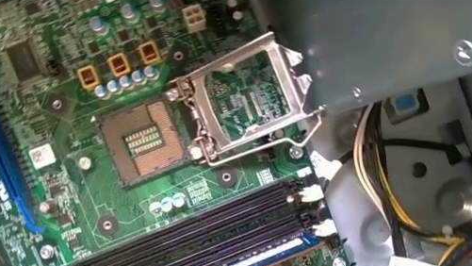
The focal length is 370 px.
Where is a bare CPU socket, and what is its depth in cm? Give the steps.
Location: (140, 141)
Opposite edges: (130, 110), (156, 173)
Apparent span = √((156 - 130)² + (173 - 110)²) = 68 px
Actual span ≈ 3.9 cm
Depth = focal length × actual span / apparent span = 370 × 3.9 / 68 = 21.2 cm
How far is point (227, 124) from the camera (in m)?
0.217
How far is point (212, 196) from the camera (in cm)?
21.9
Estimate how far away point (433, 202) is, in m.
0.234
